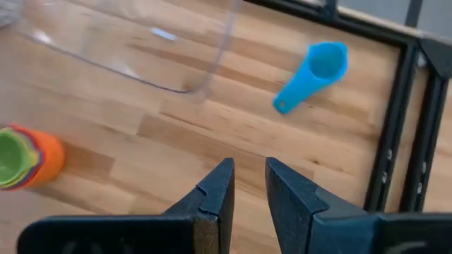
Query: how far forward must the claw go to be level with the glossy light blue scoop-shaped cup @ (322, 70)
I need it in inches.
Result: 10.6
Query: Give the two-axis move, ignoring depth, that centers the gripper on the glossy light blue scoop-shaped cup @ (322, 70). I need it in inches. Positive means right and down.
Result: (5.2, -0.6)
